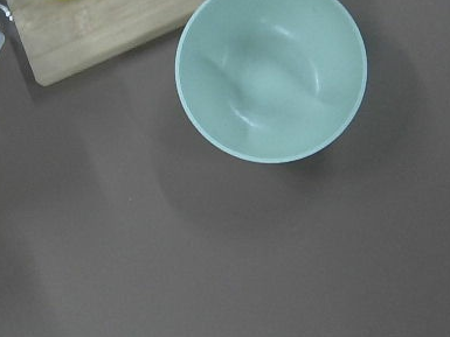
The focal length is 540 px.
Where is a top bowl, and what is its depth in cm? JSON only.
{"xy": [272, 60], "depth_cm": 44.1}
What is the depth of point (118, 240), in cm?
42.3
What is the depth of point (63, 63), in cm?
44.0
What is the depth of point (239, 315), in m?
0.406
